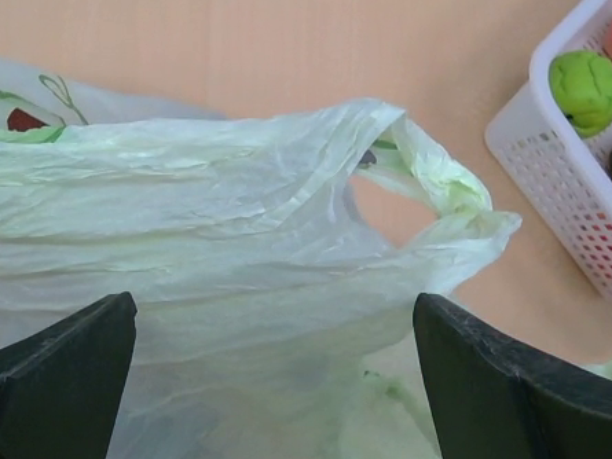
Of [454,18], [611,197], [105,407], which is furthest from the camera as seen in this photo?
[454,18]

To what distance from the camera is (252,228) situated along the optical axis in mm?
200

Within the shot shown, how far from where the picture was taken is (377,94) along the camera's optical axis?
427mm

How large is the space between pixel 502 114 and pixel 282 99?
0.553 ft

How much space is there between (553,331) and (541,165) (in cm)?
14.3

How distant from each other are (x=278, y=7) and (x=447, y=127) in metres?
0.165

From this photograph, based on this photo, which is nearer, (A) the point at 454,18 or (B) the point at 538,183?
(B) the point at 538,183

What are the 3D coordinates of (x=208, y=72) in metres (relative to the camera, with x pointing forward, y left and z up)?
(0.376, 0.068, 0.109)

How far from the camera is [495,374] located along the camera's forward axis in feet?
0.303

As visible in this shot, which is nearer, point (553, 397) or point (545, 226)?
point (553, 397)

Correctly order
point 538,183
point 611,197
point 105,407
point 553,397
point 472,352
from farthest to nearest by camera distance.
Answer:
point 538,183 > point 611,197 > point 105,407 > point 472,352 > point 553,397

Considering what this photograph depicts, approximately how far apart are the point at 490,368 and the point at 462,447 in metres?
0.027

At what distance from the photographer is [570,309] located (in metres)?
0.458

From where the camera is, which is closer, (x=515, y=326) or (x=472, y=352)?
(x=472, y=352)

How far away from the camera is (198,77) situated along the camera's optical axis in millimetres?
373

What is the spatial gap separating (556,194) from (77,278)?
0.352 m

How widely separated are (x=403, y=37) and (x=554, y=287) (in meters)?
0.245

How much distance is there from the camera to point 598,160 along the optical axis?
49.5 cm

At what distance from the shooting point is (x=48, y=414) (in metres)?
0.097

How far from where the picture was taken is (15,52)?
330mm

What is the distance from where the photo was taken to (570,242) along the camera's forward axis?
44.7cm

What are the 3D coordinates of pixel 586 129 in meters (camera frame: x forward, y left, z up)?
(0.434, -0.224, 0.079)

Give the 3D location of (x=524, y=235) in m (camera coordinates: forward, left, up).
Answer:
(0.455, -0.184, -0.005)
